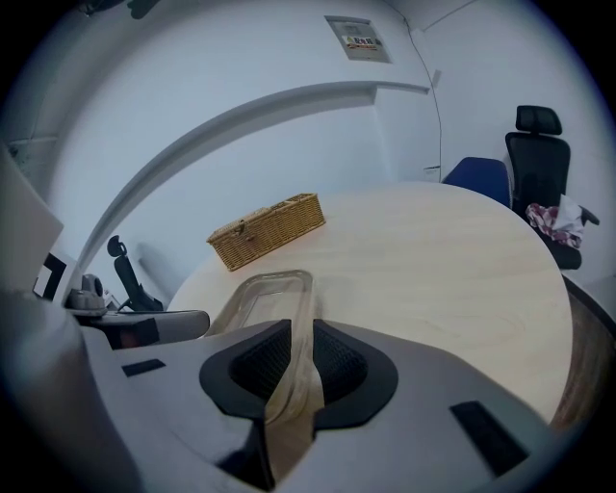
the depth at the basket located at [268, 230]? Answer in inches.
13.5 inches
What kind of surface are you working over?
A light wooden table
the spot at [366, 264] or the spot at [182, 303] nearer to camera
The spot at [366, 264]
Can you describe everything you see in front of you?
My gripper is holding the edge of a clear, shallow container over a pale, rounded table, with a closed wicker basket further back. Behind the table are white walls with a small picture or panel high up. There are dark office chairs to the left and right, and the one on the right has a red and white cloth on it.
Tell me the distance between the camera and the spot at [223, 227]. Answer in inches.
15.0 inches
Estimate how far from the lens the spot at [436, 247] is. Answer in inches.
7.2 inches
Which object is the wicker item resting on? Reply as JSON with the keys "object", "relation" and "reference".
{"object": "wicker basket", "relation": "on", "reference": "table"}
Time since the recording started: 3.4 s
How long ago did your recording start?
The recording started 3.4 seconds ago.
